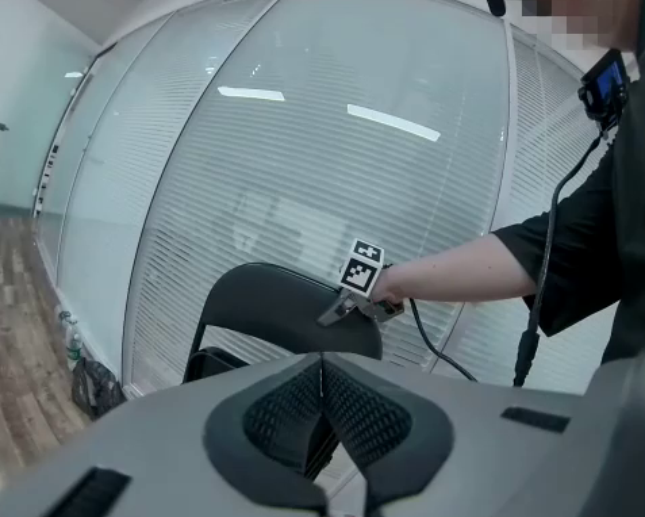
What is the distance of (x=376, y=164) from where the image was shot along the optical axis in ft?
1.724

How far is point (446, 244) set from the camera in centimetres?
48.8

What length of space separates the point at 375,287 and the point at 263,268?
0.256 m

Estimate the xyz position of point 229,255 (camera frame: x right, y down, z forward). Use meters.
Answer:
(-0.300, -0.011, 0.619)

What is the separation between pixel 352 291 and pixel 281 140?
20.02 inches

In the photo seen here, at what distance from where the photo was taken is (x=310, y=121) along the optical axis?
22.00 inches

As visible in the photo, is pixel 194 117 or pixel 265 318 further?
pixel 194 117

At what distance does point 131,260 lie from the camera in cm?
67.9

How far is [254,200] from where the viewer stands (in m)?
0.597

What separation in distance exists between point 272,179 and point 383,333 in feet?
1.779

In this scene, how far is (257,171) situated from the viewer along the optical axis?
23.31 inches

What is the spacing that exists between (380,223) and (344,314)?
0.260m

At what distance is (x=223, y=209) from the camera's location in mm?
619

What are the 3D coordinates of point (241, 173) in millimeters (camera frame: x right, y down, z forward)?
(-262, -273, 603)

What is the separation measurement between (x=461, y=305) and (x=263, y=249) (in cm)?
57.4

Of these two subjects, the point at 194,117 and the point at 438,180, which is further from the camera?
the point at 194,117

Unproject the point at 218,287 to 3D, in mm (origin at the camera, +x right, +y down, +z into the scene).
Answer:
(-255, 72, 464)

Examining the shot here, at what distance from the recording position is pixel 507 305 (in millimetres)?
435

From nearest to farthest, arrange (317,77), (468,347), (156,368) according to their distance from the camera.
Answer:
1. (468,347)
2. (317,77)
3. (156,368)

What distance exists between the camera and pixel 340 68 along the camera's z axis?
54.2 cm

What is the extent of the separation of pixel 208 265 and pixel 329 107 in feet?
2.126

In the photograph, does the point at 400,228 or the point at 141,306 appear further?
the point at 141,306

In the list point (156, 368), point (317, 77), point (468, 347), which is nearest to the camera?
point (468, 347)
